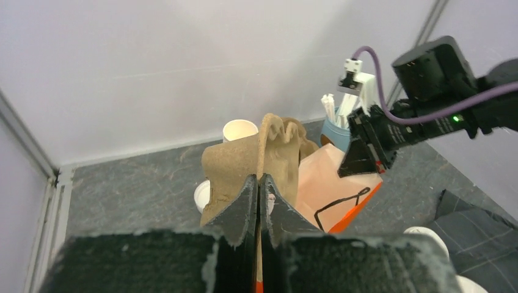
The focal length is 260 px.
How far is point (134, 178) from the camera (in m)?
0.714
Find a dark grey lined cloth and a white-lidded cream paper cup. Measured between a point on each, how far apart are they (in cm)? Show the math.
Dark grey lined cloth: pixel (479, 235), depth ~ 61.9 cm
White-lidded cream paper cup: pixel (240, 128), depth ~ 67.6 cm
Gap across the image ~ 62.6 cm
Depth gap = 67.6 - 61.9 = 5.7 cm
Straight-line distance = sqrt(gap across the image**2 + depth gap**2) = sqrt(62.6**2 + 5.7**2) = 62.9 cm
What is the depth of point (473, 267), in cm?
56.1
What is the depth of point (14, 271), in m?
0.519
